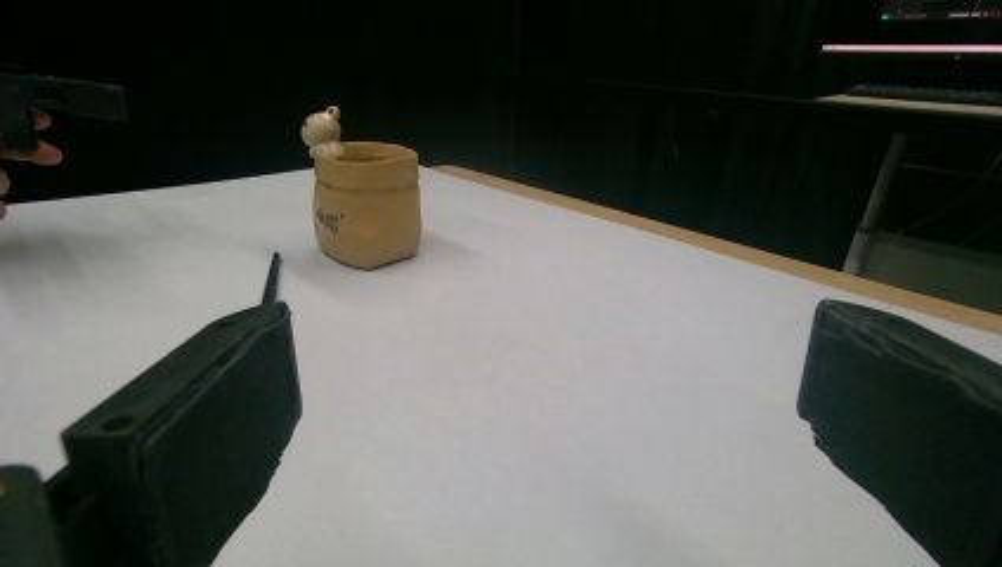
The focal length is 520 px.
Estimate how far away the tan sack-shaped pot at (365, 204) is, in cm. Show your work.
Real size ≈ 7.3 cm
Edges: (316, 192), (419, 178)
Size in pixels = √((419 - 316)² + (192 - 178)²) = 104 px
Depth = focal length · real size / size in pixels = 520 · 7.3 / 104 = 36.5 cm
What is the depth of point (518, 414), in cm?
23.2
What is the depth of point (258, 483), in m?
0.07
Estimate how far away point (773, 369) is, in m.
0.28
